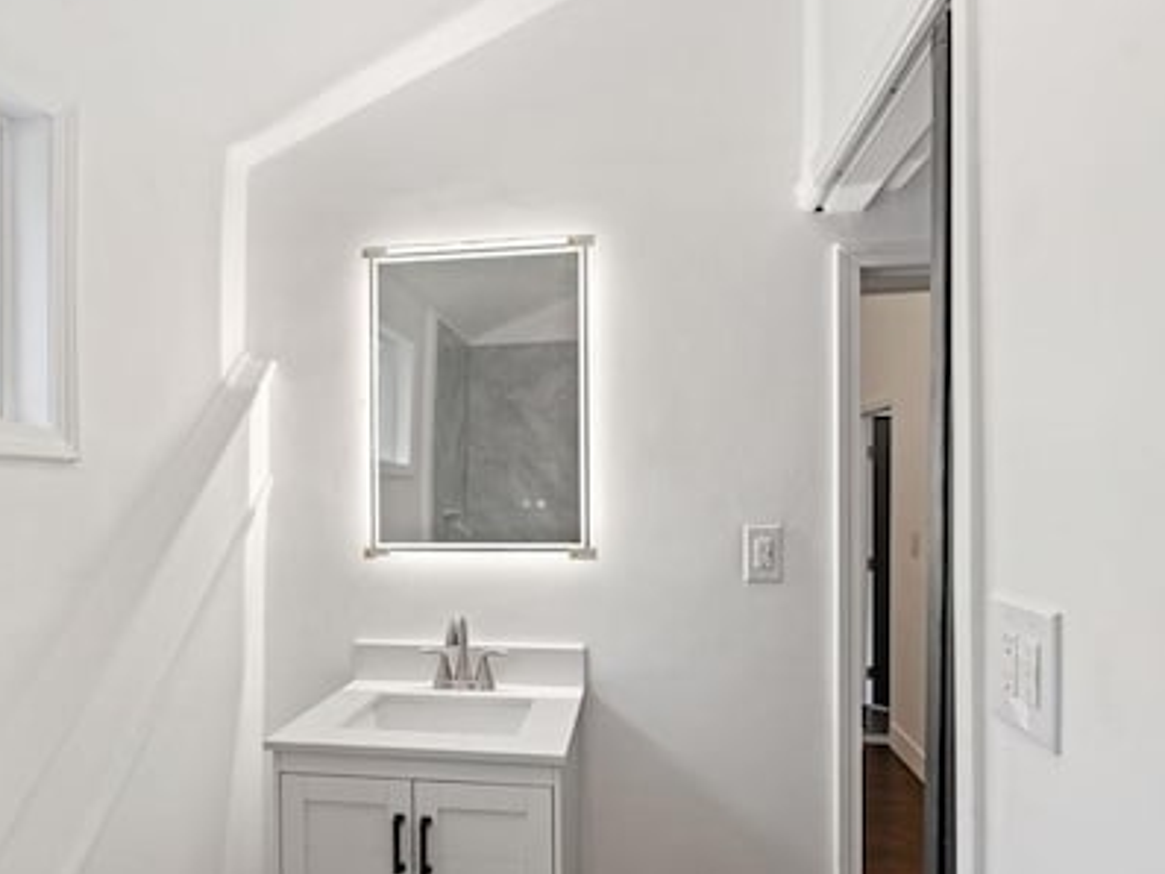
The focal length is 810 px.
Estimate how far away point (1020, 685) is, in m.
0.825
